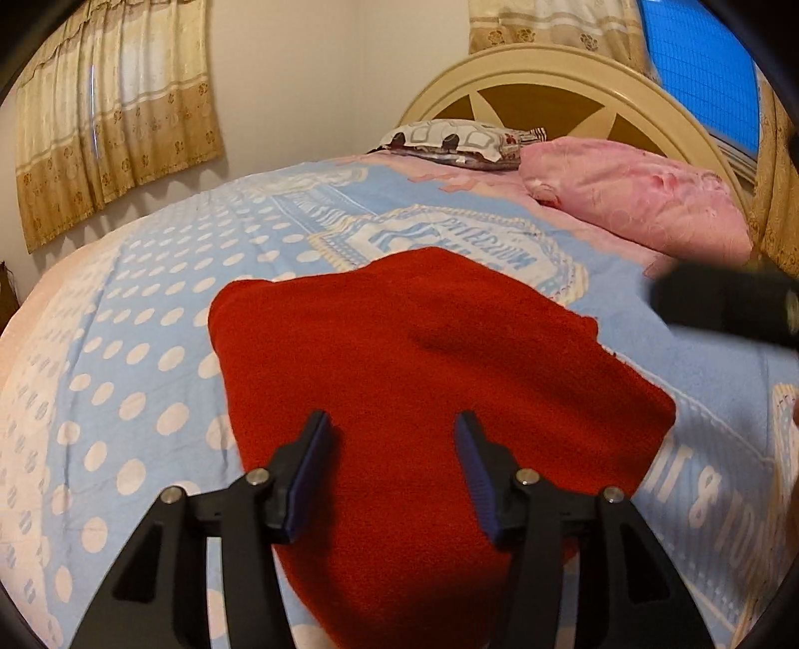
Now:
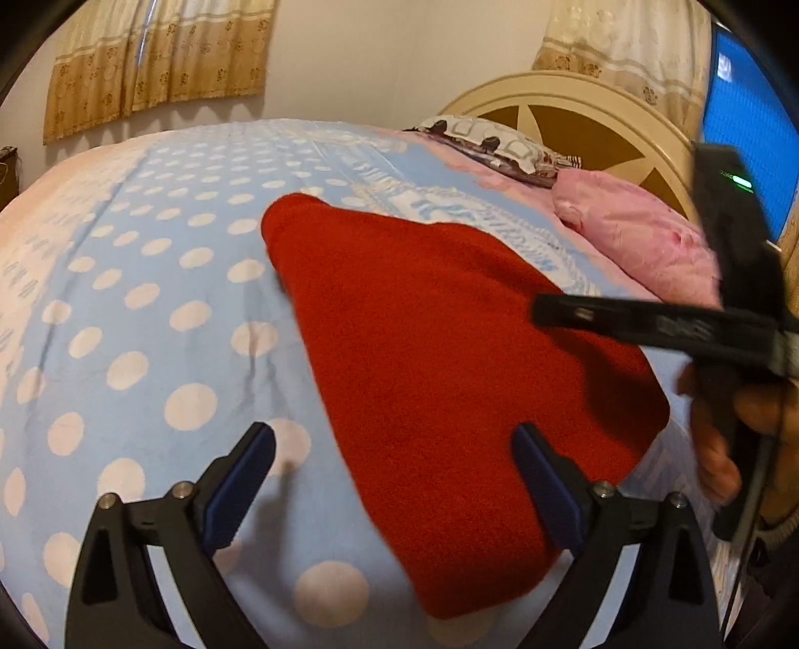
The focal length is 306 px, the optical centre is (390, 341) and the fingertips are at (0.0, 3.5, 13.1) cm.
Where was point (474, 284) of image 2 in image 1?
[414, 329]
